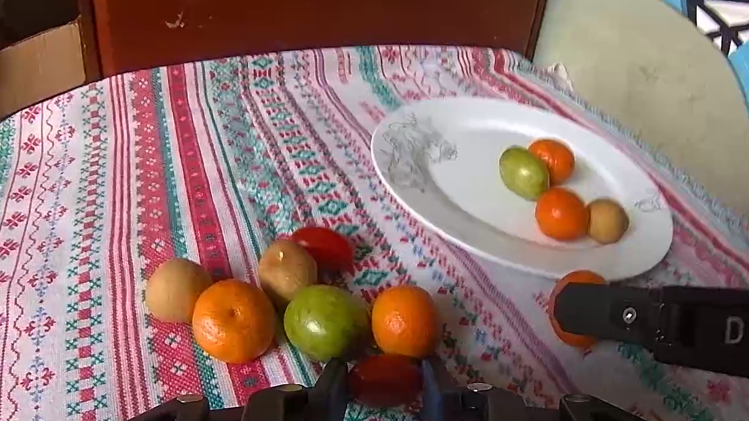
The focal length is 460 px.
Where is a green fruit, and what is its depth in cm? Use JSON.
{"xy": [324, 320], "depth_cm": 16.3}
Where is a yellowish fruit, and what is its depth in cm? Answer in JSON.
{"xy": [178, 281], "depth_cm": 17.0}
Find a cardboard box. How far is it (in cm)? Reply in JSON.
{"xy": [42, 65], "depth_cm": 32.9}
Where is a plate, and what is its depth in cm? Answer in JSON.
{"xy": [437, 151], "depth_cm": 29.8}
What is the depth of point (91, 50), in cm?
26.9
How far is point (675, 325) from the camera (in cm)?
9.6
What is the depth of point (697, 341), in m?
0.089
